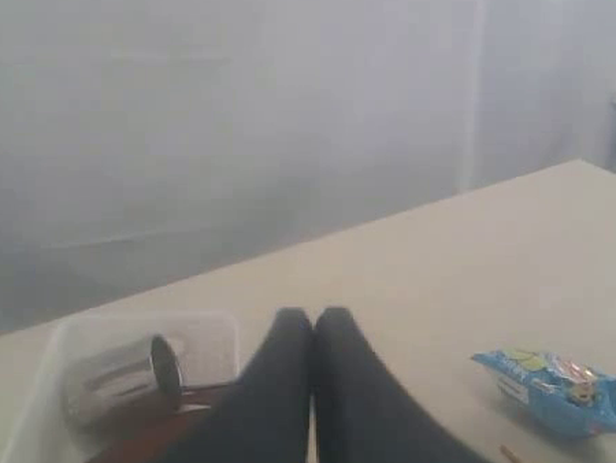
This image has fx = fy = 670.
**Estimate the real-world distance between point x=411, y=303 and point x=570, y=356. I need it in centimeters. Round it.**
Around 17 cm.

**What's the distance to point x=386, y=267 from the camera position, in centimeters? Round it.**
Depth: 83 cm.

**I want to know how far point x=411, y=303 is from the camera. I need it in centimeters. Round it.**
Maybe 76 cm.

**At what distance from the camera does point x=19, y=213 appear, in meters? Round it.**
About 0.94 m.

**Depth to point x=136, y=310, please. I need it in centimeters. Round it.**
Its depth is about 75 cm.

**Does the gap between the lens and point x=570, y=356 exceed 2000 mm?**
no

